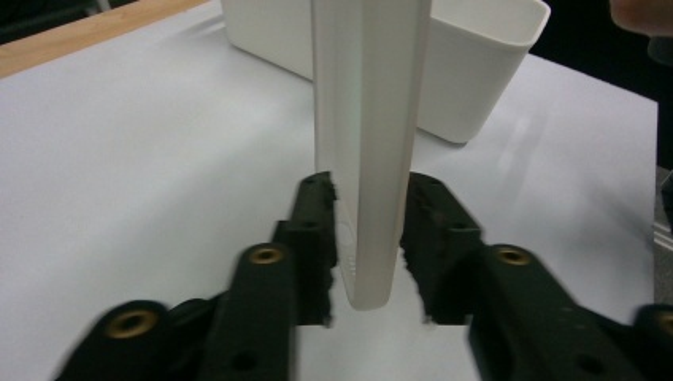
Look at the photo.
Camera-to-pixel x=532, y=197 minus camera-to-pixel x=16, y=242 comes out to 6.7 centimeters.
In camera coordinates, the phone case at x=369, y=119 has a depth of 6.6 centimeters.
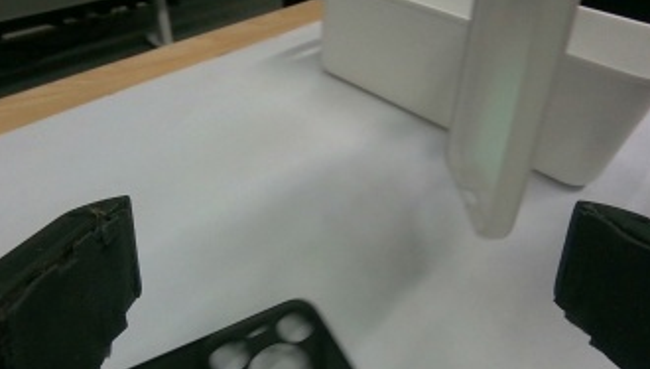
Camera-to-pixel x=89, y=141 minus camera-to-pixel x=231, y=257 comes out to 7.3 centimeters.
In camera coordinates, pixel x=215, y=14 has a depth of 218.6 centimeters.
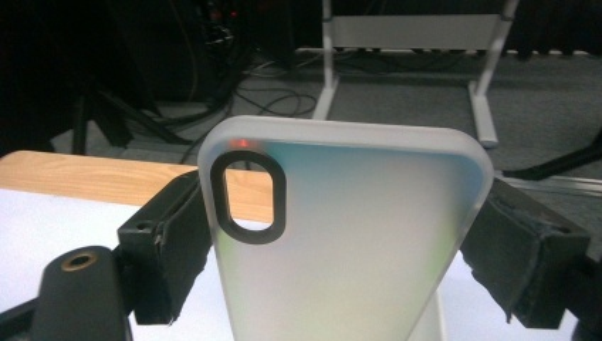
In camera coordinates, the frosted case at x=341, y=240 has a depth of 7.9 centimeters.
